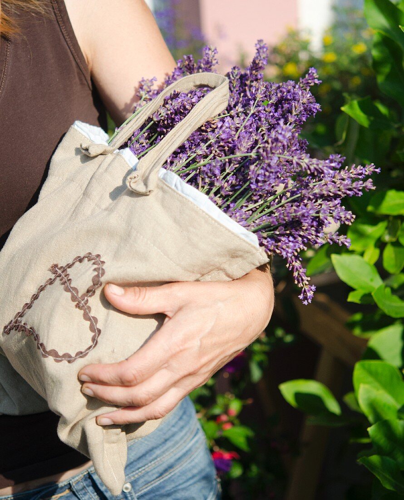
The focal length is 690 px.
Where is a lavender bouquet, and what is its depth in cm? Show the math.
Location: (258, 158)
Edge pixels: (171, 74), (347, 246)
Span in pixels = sqrt((347 - 171)**2 + (246 - 74)**2) = 246 px
Physical span ~ 23.0 cm
Distance from the camera = focal length * physical span / span in pixels = 690 * 23.0 / 246 = 64.5 cm
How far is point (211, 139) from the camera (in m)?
0.651
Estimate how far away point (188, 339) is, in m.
0.622
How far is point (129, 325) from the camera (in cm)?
63.0
